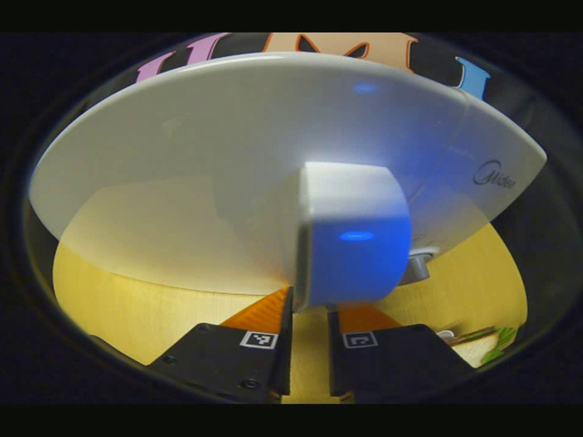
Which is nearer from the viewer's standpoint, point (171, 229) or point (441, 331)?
point (171, 229)

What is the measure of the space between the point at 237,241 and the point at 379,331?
0.287 ft

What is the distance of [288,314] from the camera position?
100mm

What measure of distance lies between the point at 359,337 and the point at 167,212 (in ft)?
0.357

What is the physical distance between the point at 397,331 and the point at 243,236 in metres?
0.092

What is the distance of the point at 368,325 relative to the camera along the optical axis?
0.079 metres

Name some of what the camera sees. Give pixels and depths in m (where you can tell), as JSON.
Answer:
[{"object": "white block-like door handle", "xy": [354, 233]}, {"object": "white box-shaped microwave oven", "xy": [263, 152], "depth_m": 0.056}]

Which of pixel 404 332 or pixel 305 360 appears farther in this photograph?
pixel 305 360

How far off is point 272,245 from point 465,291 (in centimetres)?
30.6

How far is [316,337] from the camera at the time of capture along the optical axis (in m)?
0.176

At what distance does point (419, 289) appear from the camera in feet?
0.702

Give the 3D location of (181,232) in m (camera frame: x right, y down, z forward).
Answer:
(-0.059, 0.008, 0.092)

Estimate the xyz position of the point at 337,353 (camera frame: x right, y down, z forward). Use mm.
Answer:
(17, 62, 59)

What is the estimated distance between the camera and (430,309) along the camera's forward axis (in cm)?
18.9

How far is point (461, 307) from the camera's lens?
171 millimetres

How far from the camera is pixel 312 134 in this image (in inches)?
2.04

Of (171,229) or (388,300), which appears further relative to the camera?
(388,300)

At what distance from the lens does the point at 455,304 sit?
0.583 feet
